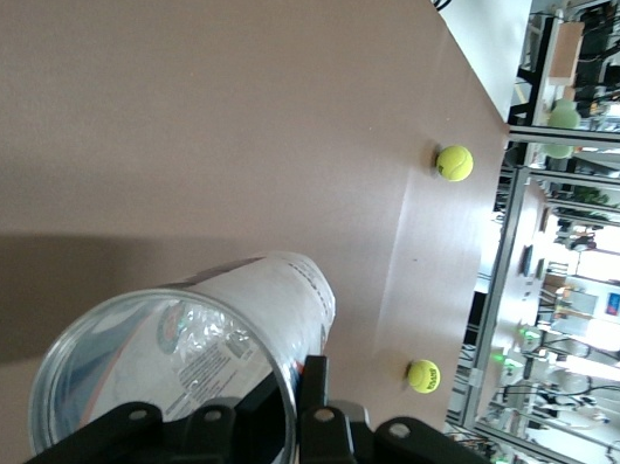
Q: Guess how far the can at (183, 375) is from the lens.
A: About 20.6 cm.
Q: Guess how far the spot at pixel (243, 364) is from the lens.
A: About 22.9 cm.
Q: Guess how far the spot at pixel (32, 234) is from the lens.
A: About 26.7 cm.
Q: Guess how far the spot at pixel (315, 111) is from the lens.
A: About 48.6 cm.
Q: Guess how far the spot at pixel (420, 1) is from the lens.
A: About 66.4 cm.
